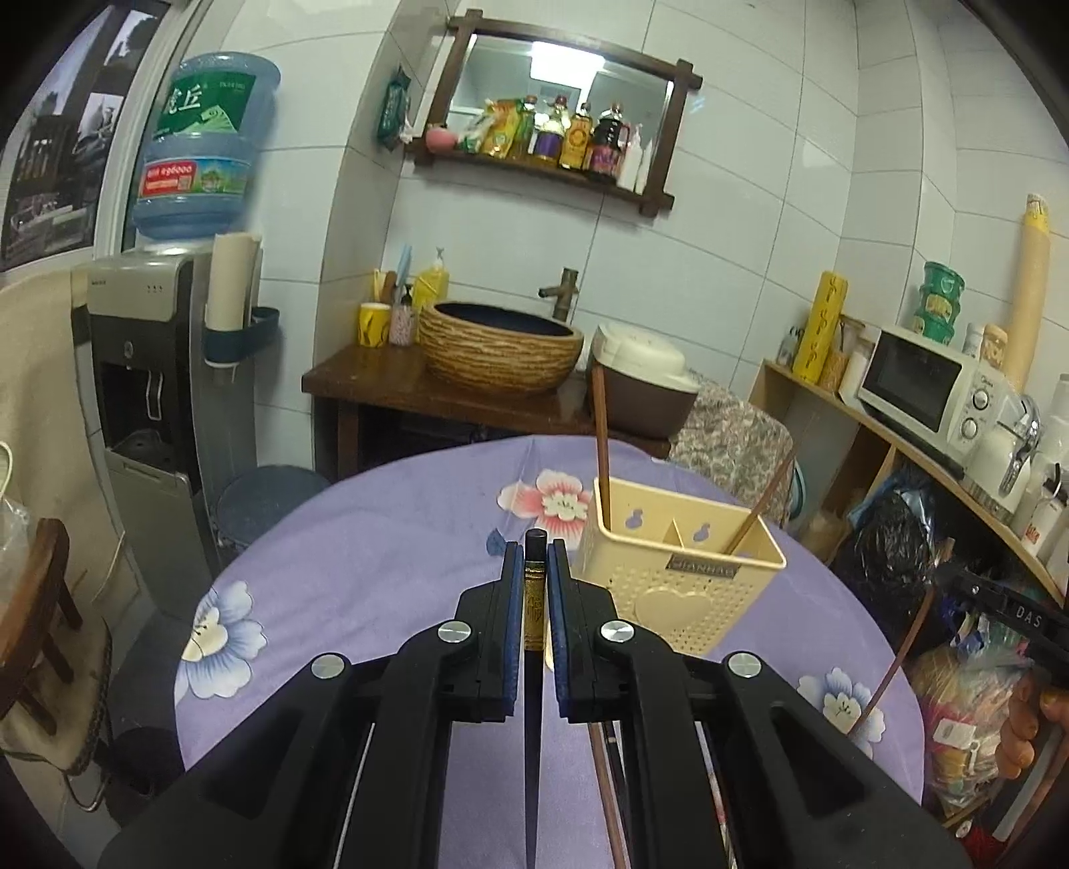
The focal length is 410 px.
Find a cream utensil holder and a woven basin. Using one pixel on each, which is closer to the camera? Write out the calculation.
Cream utensil holder: pixel (662, 565), depth: about 23.9 cm
Woven basin: pixel (488, 348), depth: about 76.6 cm
Compare the depths: 23.9 < 76.6
Closer: cream utensil holder
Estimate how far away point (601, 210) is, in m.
1.025
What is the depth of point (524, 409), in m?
0.812
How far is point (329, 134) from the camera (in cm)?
56.3
